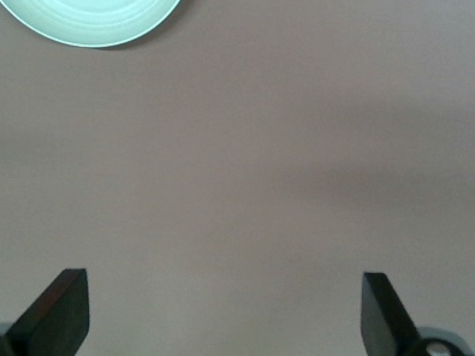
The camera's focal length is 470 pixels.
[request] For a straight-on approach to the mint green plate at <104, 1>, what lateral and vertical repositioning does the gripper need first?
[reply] left: 6 in / up: 5 in
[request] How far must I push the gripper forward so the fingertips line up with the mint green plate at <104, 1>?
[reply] 14 in
